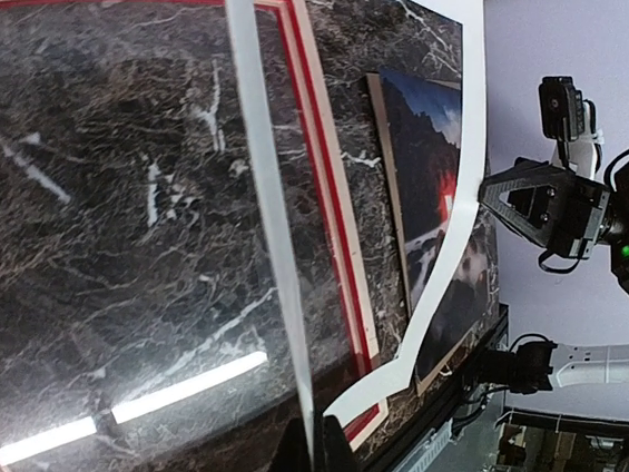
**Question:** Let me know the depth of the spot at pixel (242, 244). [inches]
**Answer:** 10.7 inches

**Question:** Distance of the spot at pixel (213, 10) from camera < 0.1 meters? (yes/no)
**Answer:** no

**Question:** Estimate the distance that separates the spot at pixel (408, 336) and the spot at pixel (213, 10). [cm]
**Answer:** 39.6 centimeters

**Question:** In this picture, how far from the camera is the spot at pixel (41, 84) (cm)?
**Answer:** 16.5 centimeters

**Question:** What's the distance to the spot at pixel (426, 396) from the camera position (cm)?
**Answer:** 48.9 centimeters

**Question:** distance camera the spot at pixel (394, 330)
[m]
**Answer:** 0.421 meters

